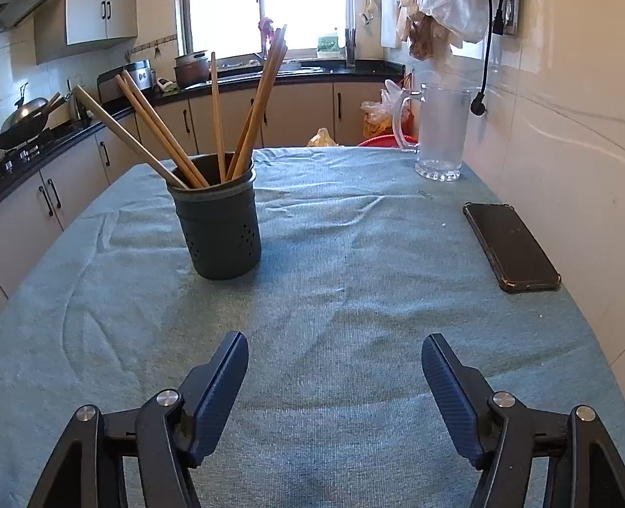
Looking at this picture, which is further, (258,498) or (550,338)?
(550,338)

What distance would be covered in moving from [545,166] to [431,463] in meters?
0.505

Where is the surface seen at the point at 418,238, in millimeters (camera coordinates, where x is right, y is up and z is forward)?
(120, 18, 334)

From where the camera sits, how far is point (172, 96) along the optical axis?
134.1 cm

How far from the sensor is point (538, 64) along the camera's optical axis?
349mm

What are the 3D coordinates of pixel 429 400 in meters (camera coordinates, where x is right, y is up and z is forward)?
(0.080, -0.102, 0.183)

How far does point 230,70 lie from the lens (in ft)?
5.600

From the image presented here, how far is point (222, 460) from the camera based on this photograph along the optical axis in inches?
6.19

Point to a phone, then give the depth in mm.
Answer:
(514, 246), 297 mm

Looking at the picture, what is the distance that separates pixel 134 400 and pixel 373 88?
4.923 ft

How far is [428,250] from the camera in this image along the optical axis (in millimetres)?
317

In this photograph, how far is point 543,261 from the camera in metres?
0.272

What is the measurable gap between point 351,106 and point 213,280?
1.337 metres

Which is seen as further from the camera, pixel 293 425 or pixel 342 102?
pixel 342 102

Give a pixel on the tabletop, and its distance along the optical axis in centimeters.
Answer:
(340, 311), 25.7 centimeters

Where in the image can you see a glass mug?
(439,137)

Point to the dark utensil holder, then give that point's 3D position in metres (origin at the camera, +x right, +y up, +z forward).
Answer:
(221,224), at (-0.080, 0.026, 0.257)

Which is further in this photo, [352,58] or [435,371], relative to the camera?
[352,58]

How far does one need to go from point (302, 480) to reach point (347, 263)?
0.207 metres

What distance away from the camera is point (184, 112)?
4.557 feet

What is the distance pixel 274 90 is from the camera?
1332mm
